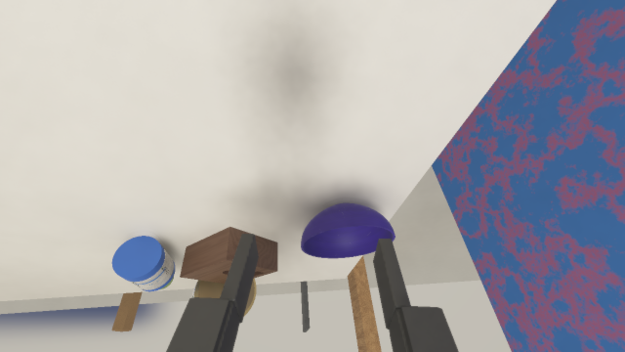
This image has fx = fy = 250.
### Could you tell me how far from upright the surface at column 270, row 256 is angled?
roughly 0°

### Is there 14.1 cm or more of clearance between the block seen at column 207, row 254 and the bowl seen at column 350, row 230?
no

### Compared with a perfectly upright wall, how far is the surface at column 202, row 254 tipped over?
roughly 0°

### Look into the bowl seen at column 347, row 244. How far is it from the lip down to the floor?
roughly 3.3 cm

